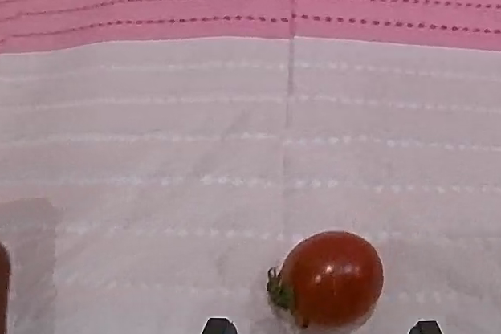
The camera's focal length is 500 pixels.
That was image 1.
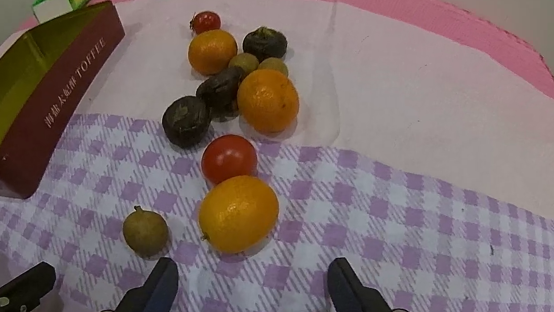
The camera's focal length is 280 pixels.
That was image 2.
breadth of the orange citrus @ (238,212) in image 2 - 41 mm
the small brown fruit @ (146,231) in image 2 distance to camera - 133 mm
